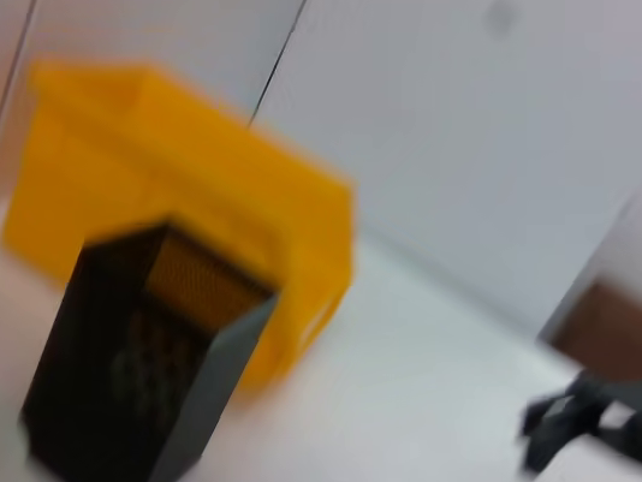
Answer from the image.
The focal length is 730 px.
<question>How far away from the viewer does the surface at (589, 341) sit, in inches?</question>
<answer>96.7 in</answer>
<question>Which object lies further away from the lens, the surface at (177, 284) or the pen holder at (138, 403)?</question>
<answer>the surface at (177, 284)</answer>
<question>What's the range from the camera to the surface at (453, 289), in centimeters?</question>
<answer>82.3 cm</answer>
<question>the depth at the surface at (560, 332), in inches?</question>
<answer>102.1 in</answer>
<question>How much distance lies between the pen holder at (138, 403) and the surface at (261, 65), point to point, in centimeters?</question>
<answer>55.9 cm</answer>
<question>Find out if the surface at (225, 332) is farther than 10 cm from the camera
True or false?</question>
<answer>true</answer>
